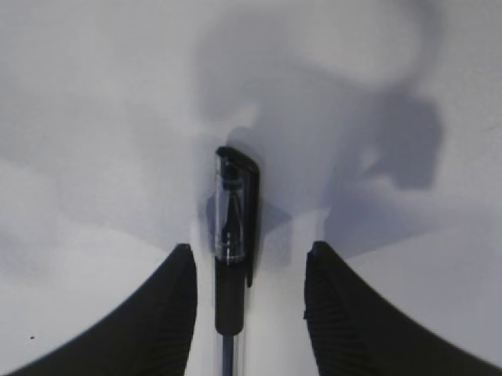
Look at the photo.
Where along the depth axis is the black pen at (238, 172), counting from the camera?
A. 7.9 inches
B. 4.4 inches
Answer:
B
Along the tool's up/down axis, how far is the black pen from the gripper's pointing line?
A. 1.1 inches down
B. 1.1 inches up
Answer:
B
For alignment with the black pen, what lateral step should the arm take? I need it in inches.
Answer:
0.1 inches left
